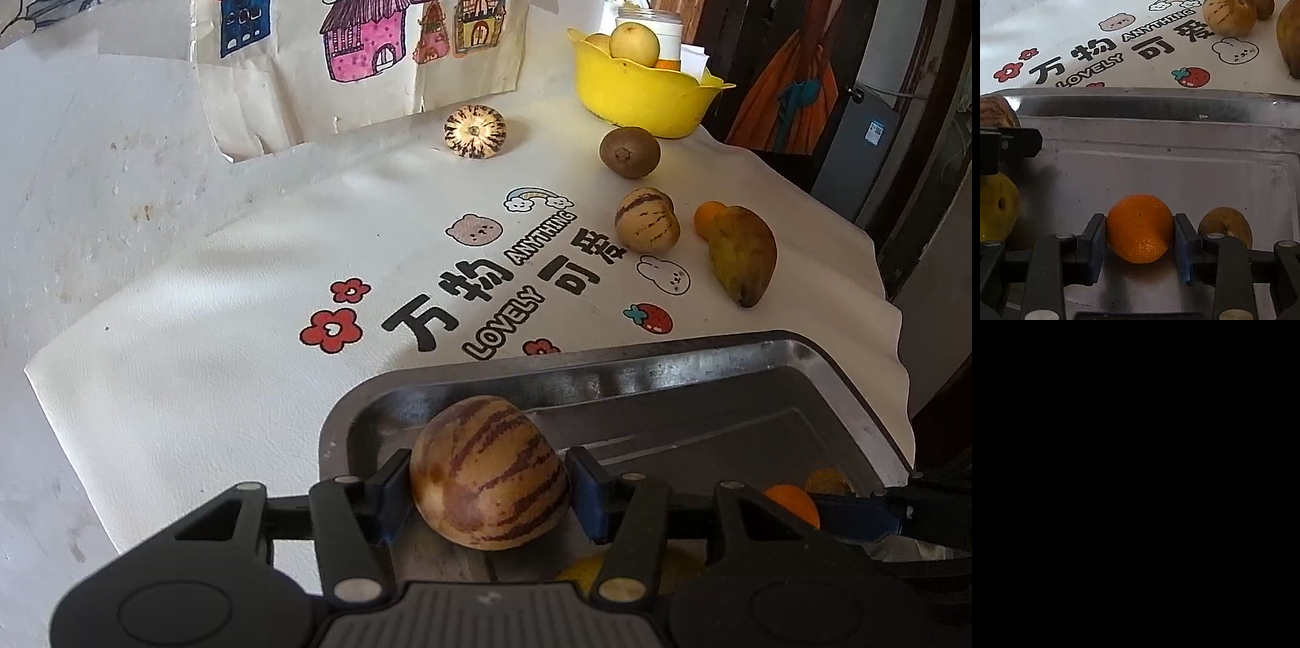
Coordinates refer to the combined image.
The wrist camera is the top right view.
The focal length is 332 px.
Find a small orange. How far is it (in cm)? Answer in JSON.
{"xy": [1139, 228], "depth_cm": 13.3}
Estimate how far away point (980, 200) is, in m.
0.147
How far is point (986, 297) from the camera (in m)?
0.064
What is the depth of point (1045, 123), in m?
0.247
